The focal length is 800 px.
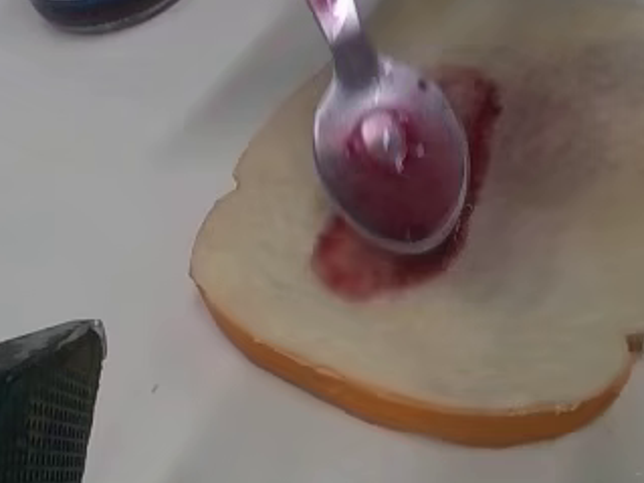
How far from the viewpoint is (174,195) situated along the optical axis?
212 mm

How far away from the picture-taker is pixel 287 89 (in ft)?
0.774

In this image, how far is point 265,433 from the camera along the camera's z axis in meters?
0.159

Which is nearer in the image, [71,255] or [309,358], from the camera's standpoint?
[309,358]

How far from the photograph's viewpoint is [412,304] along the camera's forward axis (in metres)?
0.162

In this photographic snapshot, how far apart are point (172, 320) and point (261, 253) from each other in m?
0.026

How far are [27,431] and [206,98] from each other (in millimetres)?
174

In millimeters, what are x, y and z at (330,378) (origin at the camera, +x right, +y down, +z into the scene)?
(1, 27, 154)

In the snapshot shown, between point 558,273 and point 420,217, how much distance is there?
0.104 ft

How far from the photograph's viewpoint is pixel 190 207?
208 mm

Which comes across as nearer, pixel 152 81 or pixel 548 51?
pixel 548 51

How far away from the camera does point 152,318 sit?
0.184 m

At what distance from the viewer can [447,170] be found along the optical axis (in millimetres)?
156

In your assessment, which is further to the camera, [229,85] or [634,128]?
[229,85]

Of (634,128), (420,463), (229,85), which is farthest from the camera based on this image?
(229,85)

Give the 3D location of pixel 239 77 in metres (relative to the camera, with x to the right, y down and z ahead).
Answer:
(-0.025, -0.049, 0.244)

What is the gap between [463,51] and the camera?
21.3 centimetres

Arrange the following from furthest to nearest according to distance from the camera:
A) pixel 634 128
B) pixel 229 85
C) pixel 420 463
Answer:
pixel 229 85 > pixel 634 128 > pixel 420 463

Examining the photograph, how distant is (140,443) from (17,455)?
0.300ft

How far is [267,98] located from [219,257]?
0.069 metres

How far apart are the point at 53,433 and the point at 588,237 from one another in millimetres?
120

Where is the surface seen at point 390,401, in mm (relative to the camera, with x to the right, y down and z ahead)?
(12, 30, 148)

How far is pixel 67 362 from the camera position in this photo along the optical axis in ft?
0.290
